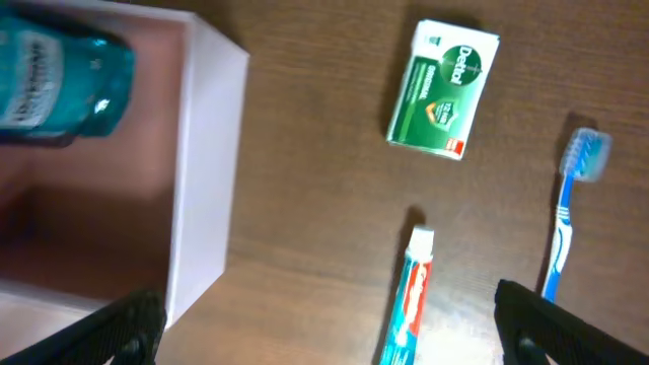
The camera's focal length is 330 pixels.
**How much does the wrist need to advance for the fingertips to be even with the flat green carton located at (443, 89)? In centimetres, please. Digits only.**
16.4

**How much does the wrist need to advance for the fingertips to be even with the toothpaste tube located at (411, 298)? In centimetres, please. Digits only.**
12.9

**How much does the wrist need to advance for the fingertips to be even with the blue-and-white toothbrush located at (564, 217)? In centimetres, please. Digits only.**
14.7

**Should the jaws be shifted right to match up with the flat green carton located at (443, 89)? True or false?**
true

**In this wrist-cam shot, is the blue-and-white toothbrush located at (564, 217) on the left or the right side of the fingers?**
right

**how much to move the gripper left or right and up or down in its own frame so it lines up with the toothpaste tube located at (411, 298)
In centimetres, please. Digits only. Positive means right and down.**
7.1, 12.4

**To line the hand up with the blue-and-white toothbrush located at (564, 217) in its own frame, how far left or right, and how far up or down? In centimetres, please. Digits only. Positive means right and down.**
18.7, 5.9

